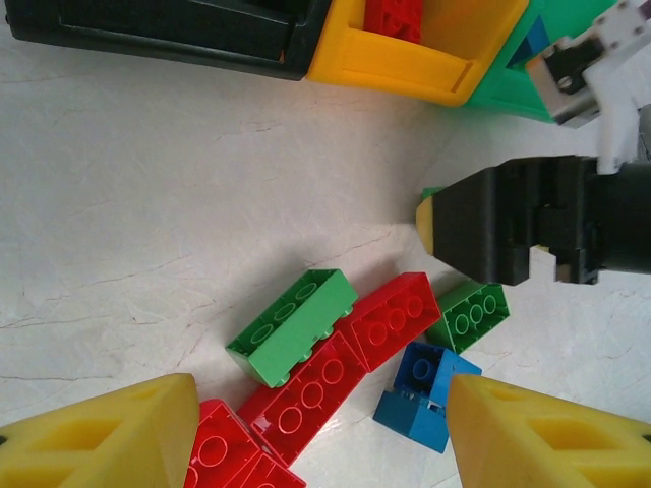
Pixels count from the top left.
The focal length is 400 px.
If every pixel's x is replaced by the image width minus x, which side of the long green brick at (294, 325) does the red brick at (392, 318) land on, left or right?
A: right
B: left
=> B
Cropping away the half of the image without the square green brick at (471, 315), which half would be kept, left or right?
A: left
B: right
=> B
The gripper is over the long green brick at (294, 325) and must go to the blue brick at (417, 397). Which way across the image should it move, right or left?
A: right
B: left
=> A
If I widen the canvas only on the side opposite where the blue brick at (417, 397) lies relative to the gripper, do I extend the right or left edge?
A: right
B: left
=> B
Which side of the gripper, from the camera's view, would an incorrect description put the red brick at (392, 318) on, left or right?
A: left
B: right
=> A
